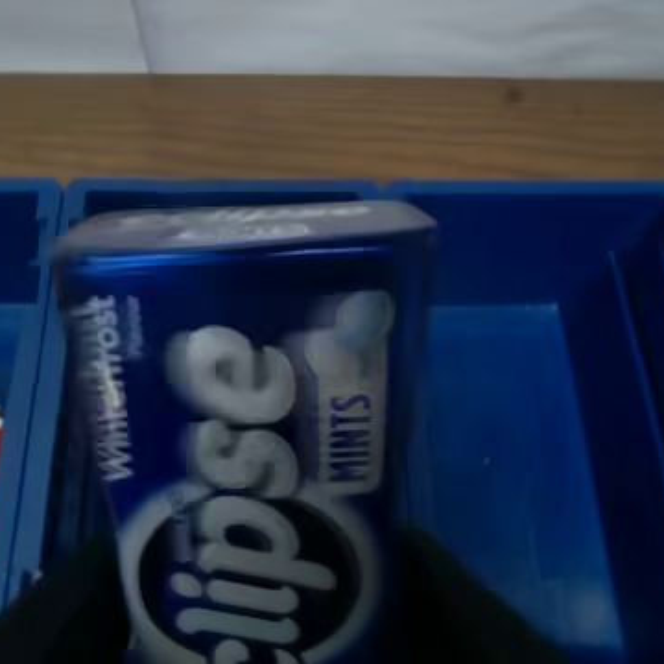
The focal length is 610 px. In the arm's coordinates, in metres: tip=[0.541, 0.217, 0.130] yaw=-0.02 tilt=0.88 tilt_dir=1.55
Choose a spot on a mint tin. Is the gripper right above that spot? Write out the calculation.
Mint tin: pixel (237, 425)
Where the gripper would land: (273, 522)
Offset right in the picture ≈ -0.004 m
Offset up in the picture ≈ 0.007 m
Picture right, in the arm's axes = (cos(yaw), sin(yaw)) = (cos(-0.02), sin(-0.02)) = (1.000, -0.020)
Picture up, in the arm's axes = (-sin(yaw), cos(yaw)) = (0.020, 1.000)
Move = offset right * picture right + offset up * picture up = -0.004 * (1.000, -0.020) + 0.007 * (0.020, 1.000) = (-0.004, 0.007) m
Goal = tip + move = (0.541, 0.217) + (-0.004, 0.007) = (0.537, 0.224) m
Length of the move = sqrt((-0.004)^2 + 0.007^2) = 0.008 m
Lined up (within 0.02 m)? 0.008 < 0.02, so yes
